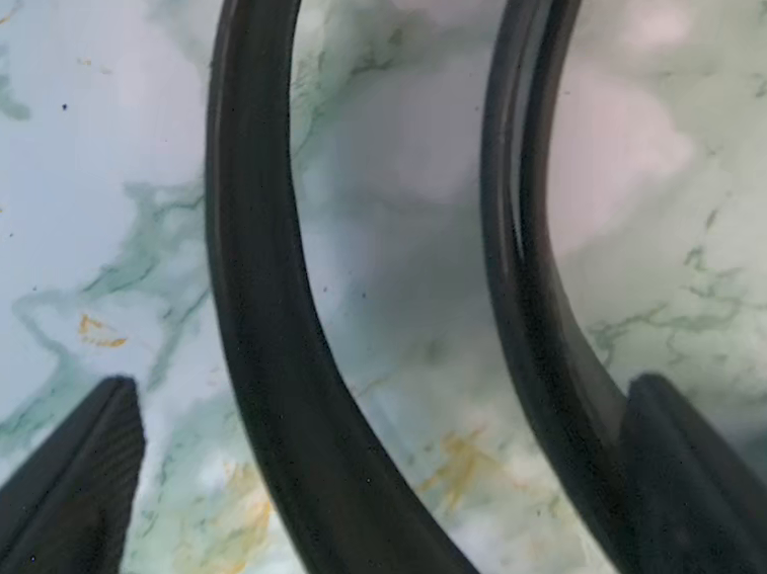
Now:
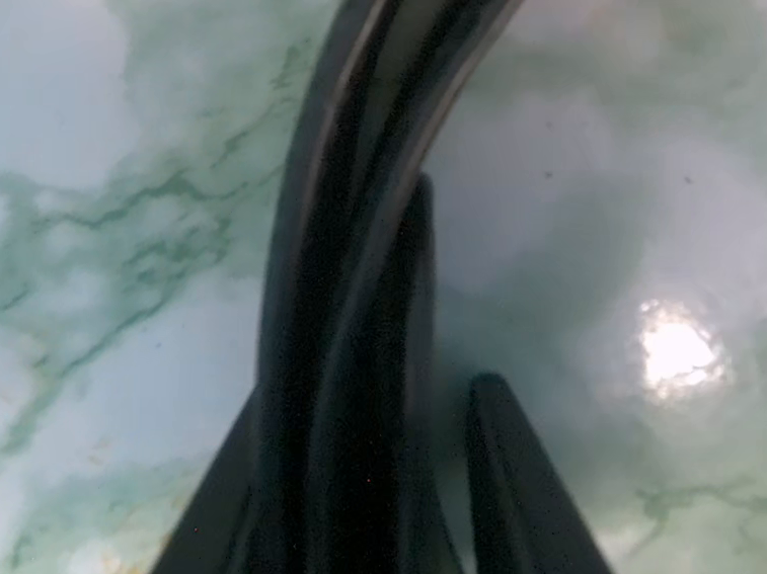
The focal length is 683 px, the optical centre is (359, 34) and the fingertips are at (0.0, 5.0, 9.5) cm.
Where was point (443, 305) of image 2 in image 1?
[417, 212]
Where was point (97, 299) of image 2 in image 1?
[200, 259]
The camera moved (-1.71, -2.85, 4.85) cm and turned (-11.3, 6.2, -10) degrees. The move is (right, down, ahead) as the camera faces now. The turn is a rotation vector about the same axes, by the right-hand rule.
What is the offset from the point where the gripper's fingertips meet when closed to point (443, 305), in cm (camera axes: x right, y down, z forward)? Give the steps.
Same point in image 1: (417, 212)
Lens distortion: small
Without the rotation = (417, 212) rotated by (11.3, -6.2, 10) degrees = (323, 75)
Disparity in y = 75 − 305 = -230 px
Pixels from centre = 75 − 34 = 41 px
Depth = (focal length × move down − pixels from centre × move ahead) ÷ disparity = (683 × (-2.85) − 41 × 4.85) ÷ (-230) = (-1946.55 − 198.85) ÷ (-230) = -2145.4 ÷ (-230) = 9.3 cm
Right of the camera ≈ 1.1 cm
Down from the camera ≈ 3.5 cm
From the fingertips = (right, down, depth) − fingertips = (1.1, 3.5, 9.3) − (0.0, 5.0, 9.5) = (1.1, -1.5, -0.2) cm
Between the fingers? maybe
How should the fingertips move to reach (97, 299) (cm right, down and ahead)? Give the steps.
Same point in image 1: (200, 259)
Lens distortion: small
Without the rotation = (200, 259) rotated by (11.3, -6.2, 10) degrees = (103, 86)
Disparity in y = 86 − 299 = -213 px
Pixels from centre = 86 − 34 = 52 px
Depth = (focal length × move down − pixels from centre × move ahead) ÷ disparity = (683 × (-2.85) − 52 × 4.85) ÷ (-213) = (-1946.55 − 252.2) ÷ (-213) = -2198.75 ÷ (-213) = 10.3 cm
Right of the camera ≈ -4.0 cm
Down from the camera ≈ 3.8 cm
From the fingertips = (right, down, depth) − fingertips = (-4.0, 3.8, 10.3) − (0.0, 5.0, 9.5) = (-4.0, -1.2, 0.8) cm
Between the fingers? maybe
